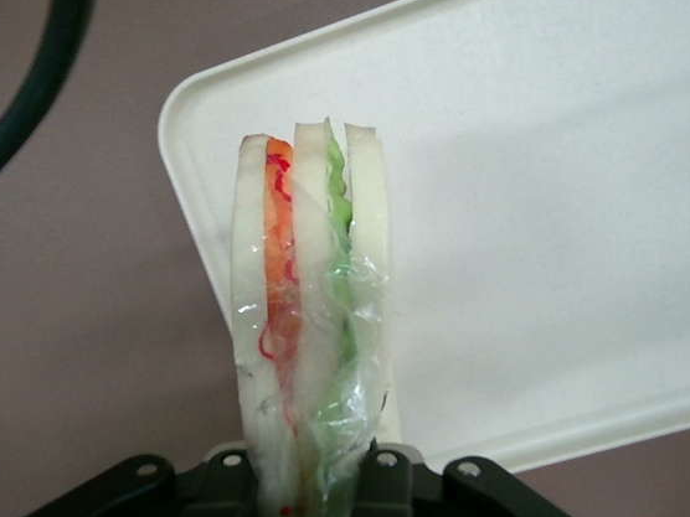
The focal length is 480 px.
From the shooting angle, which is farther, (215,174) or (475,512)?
(215,174)

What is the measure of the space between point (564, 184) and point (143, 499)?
0.787 ft

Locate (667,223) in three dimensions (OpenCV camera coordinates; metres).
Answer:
(0.176, -0.019, 0.256)

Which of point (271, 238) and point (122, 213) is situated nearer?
point (271, 238)

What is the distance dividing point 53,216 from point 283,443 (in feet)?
0.770

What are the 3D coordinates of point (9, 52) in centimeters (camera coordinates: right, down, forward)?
(-18.0, -11.0, 26.6)

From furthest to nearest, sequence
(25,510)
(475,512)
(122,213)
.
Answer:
(25,510) → (122,213) → (475,512)

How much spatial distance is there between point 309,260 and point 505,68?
179 millimetres

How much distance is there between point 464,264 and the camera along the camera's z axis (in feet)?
0.878

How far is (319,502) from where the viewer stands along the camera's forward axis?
4.39 inches

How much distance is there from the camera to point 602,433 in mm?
281

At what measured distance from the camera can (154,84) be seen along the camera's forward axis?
0.862 feet

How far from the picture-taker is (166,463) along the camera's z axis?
115 millimetres

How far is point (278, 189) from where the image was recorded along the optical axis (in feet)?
0.459

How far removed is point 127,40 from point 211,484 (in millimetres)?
241

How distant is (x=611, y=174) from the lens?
0.253 meters

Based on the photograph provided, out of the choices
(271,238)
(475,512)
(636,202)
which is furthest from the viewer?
(636,202)

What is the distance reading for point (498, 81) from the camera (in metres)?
0.248

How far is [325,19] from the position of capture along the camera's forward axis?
249 millimetres

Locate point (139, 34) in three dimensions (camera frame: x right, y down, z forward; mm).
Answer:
(-108, -118, 258)

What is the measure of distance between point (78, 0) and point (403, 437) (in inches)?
11.88

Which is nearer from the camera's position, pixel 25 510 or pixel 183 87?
pixel 183 87

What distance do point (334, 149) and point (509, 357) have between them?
0.186 meters
